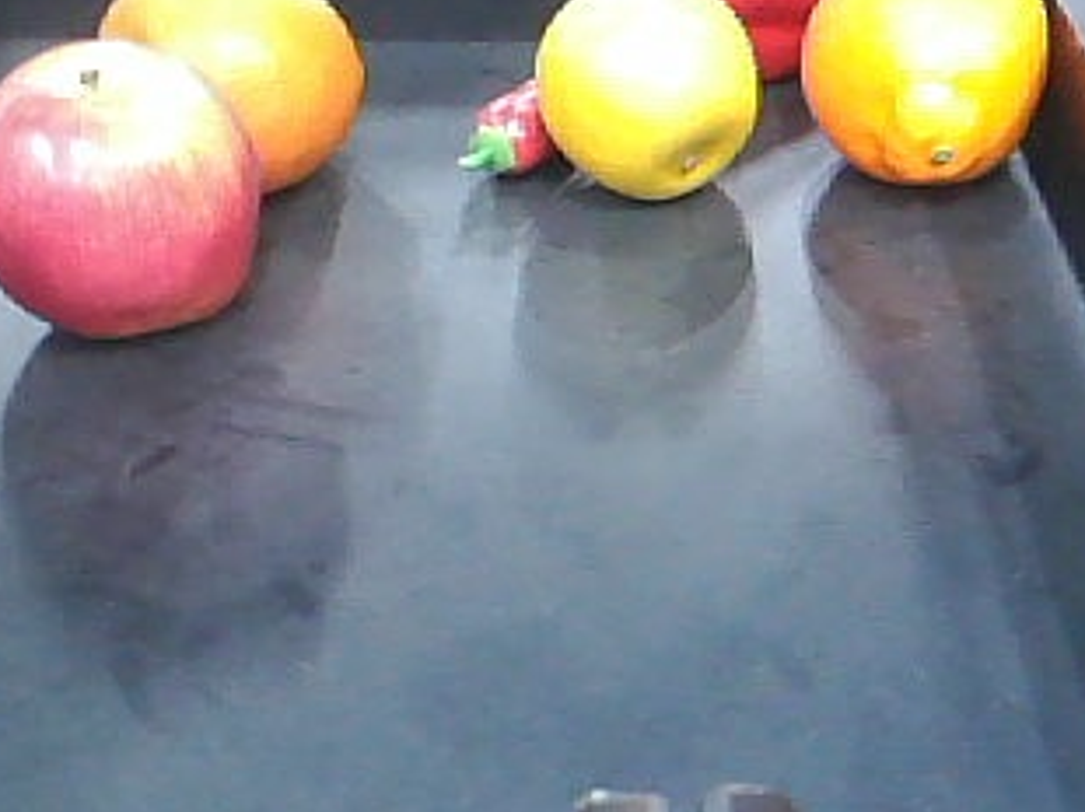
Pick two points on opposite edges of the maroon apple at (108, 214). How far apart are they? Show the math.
Physical size ~ 9.4 cm
Opposite edges: (108, 40), (108, 337)
Apparent size = 337 - 40 = 297 px
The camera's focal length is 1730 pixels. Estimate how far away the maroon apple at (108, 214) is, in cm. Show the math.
Depth = focal length * physical size / apparent size = 1730 * 9.4 / 297 = 54.8 cm
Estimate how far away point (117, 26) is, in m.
0.631
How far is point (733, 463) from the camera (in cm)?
52.3
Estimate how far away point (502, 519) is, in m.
0.501
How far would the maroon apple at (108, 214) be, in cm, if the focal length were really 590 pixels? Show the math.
Depth = focal length * physical size / apparent size = 590 * 9.4 / 297 = 18.7 cm
